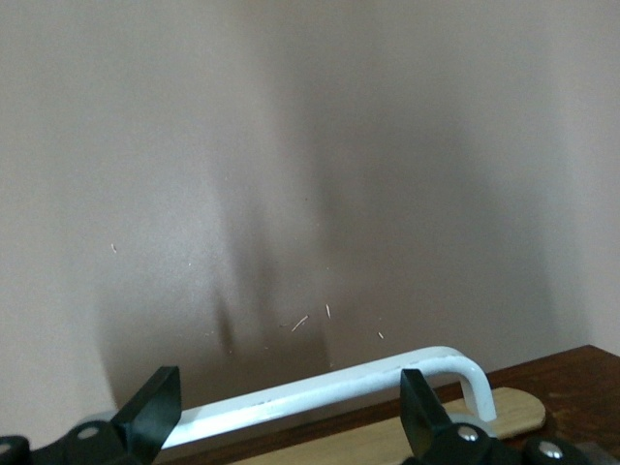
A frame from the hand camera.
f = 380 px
Shift the hand to face the white handle: how much over and up or down?
Answer:
0.9 in left, then 0.3 in down
From this vantage point, how far off is the white handle?
Answer:
around 5.9 in
